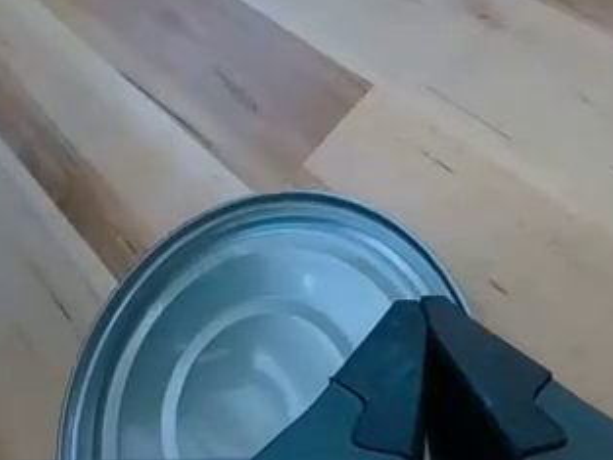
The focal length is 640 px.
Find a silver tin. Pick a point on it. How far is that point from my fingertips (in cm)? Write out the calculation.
Where the fingertips would meet: pixel (429, 326), depth ~ 10.9 cm
Silver tin: pixel (237, 316), depth ~ 14.0 cm
Forward = object depth - fingertip depth = 14.0 - 10.9 = 3.1 cm
Right of the fingertips ~ -3.9 cm
Down from the fingertips ~ 0.3 cm
Straight-line distance = sqrt(forward**2 + right**2 + down**2) = sqrt(3.1**2 + (-3.9)**2 + 0.3**2) = 5.0 cm
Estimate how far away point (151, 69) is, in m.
0.187
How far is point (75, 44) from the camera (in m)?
0.201
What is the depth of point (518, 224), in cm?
13.7
